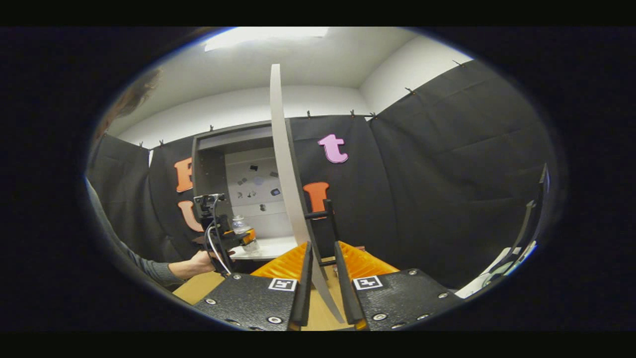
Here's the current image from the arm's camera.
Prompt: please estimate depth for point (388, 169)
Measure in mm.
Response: 1278 millimeters

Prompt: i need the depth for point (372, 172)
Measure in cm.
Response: 126.8 centimeters

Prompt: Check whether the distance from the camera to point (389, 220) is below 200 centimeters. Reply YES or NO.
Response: YES

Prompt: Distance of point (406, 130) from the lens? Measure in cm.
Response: 108.2 centimeters

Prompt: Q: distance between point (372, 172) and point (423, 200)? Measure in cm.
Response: 49.5 centimeters

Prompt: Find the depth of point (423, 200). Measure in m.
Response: 1.020 meters

